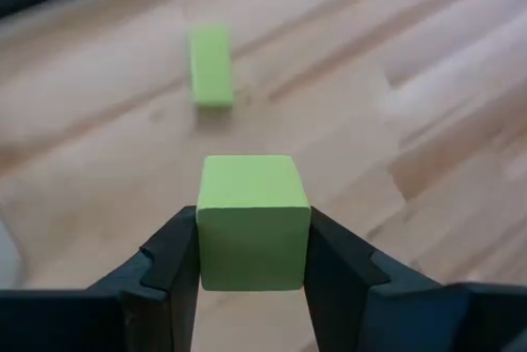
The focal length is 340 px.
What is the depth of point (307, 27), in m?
0.29
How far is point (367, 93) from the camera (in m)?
0.30
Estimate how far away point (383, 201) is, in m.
0.29
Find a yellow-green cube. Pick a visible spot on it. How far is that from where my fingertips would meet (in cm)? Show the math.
Where the fingertips would meet: pixel (249, 225), depth: about 11.0 cm
Yellow-green cube: pixel (252, 220), depth: about 8.9 cm
Ahead = object depth - fingertip depth = 8.9 - 11.0 = -2.1 cm
Right of the fingertips: about -0.1 cm
Down from the fingertips: about -0.5 cm
Total distance = sqrt(ahead^2 + right^2 + down^2) = sqrt((-2.1)^2 + (-0.1)^2 + (-0.5)^2) = 2.2 cm
